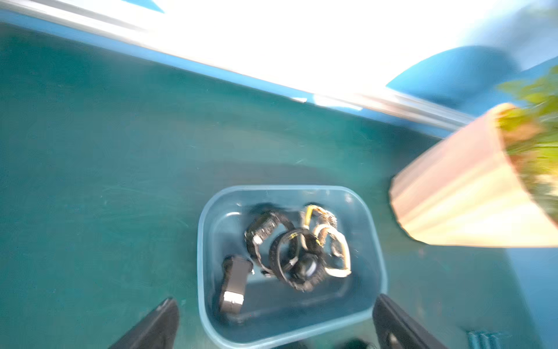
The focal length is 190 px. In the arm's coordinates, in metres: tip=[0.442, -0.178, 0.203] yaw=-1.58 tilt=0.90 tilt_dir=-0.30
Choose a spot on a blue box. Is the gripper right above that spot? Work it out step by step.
Blue box: at (283, 315)
Spot straight below the gripper: (234, 278)
Error right in the picture ≈ 0.074 m
Error up in the picture ≈ -0.046 m
Picture right, in the arm's axes = (cos(yaw), sin(yaw)) = (cos(-1.58), sin(-1.58)) = (-0.009, -1.000)
Picture up, in the arm's axes = (-sin(yaw), cos(yaw)) = (1.000, -0.009)
Move = error right × picture right + error up × picture up = 0.074 × (-0.009, -1.000) + (-0.046) × (1.000, -0.009) = (-0.047, -0.074) m
Goal = tip + move = (0.442, -0.178) + (-0.047, -0.074) = (0.395, -0.252) m
Distance to move = √((-0.047)² + (-0.074)²) = 0.088 m
Lined up (within 0.02 m)? 0.088 ≥ 0.02, so no
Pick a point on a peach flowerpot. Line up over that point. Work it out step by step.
Peach flowerpot: at (462, 201)
Spot straight below the gripper: (234, 278)
Error right in the picture ≈ 0.300 m
Error up in the picture ≈ 0.089 m
Picture right, in the arm's axes = (cos(yaw), sin(yaw)) = (cos(-1.58), sin(-1.58)) = (-0.009, -1.000)
Picture up, in the arm's axes = (-sin(yaw), cos(yaw)) = (1.000, -0.009)
Move = error right × picture right + error up × picture up = 0.300 × (-0.009, -1.000) + 0.089 × (1.000, -0.009) = (0.086, -0.301) m
Goal = tip + move = (0.442, -0.178) + (0.086, -0.301) = (0.528, -0.479) m
Distance to move = √(0.086² + (-0.301)²) = 0.313 m
Lined up before moving (within 0.02 m)? 0.313 ≥ 0.02, so no
